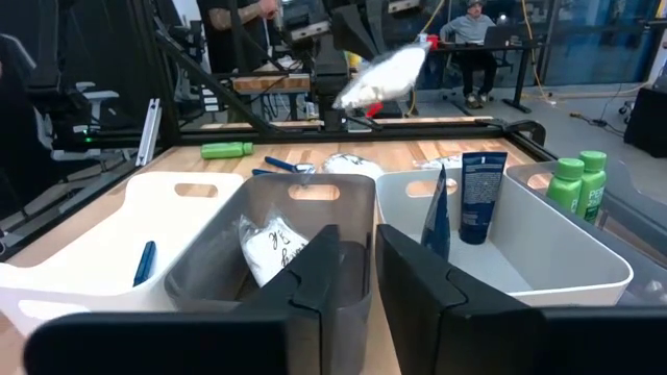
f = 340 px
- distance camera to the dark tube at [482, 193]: 355 millimeters
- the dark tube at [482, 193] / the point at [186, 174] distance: 330 millimeters
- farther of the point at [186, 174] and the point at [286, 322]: the point at [186, 174]
